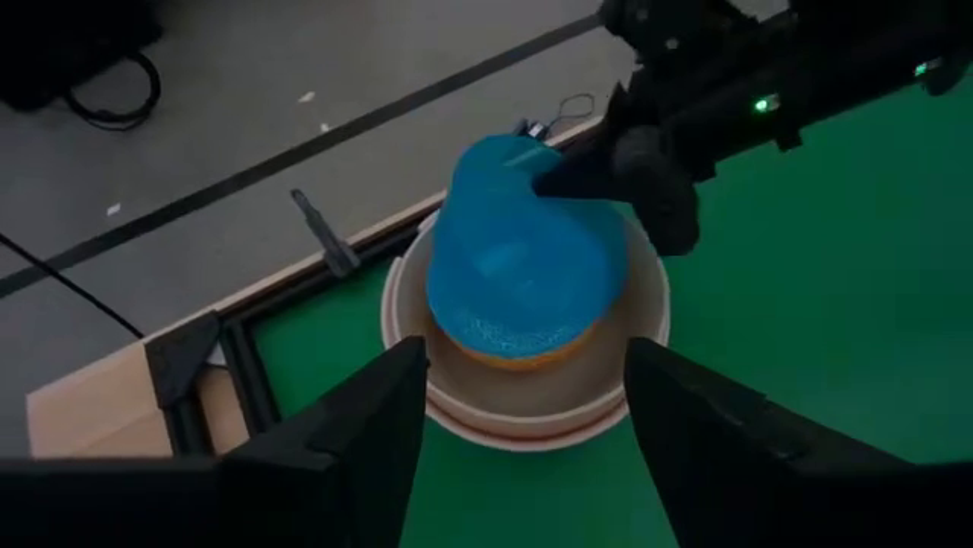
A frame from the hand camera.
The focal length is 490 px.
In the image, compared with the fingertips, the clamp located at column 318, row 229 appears higher.
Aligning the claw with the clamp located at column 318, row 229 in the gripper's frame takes 6.3 inches to the left and 1.9 inches down.
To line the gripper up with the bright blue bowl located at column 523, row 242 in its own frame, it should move 0.4 inches to the right and 1.0 inches down.
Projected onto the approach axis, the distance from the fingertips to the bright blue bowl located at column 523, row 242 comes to 7.4 inches.
